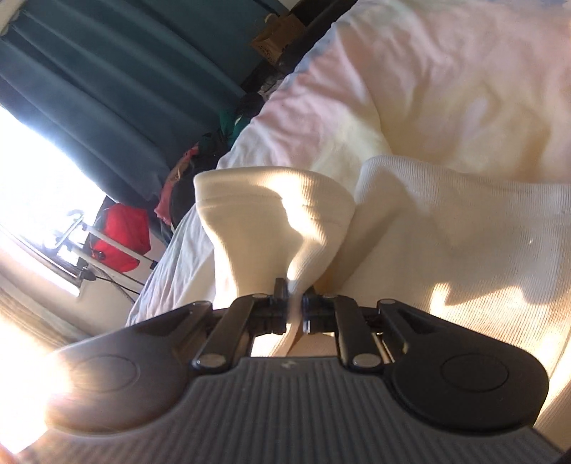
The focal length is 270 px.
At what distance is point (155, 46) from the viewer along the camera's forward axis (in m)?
1.134

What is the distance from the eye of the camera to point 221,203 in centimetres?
14.5

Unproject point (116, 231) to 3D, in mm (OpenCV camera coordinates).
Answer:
(-823, 53, 1065)

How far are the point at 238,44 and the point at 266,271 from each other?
166.0 cm

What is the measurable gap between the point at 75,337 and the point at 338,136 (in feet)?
6.874

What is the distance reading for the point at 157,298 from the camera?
43.1cm

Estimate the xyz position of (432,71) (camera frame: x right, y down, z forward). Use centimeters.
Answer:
(14.7, -15.3, 21.2)

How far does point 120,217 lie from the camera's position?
1.063 m

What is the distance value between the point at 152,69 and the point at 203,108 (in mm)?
408

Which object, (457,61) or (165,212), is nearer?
(457,61)

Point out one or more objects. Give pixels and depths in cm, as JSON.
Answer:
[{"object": "garment", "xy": [278, 213], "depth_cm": 13.9}]

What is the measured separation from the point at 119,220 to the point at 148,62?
0.901m

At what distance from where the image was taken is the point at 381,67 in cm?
27.1

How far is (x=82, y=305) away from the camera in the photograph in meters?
1.357

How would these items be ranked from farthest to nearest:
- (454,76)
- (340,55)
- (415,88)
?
1. (340,55)
2. (415,88)
3. (454,76)

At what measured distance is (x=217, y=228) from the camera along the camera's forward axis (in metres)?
0.144

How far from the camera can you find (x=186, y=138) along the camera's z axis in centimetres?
137.4

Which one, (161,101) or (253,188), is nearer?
(253,188)
